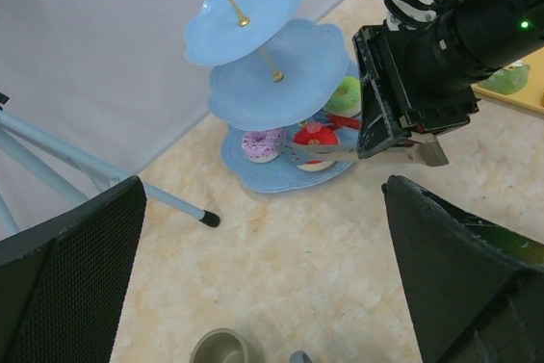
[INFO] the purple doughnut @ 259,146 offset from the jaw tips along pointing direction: 11.3 inches
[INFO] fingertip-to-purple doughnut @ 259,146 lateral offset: left by 0.3 inches
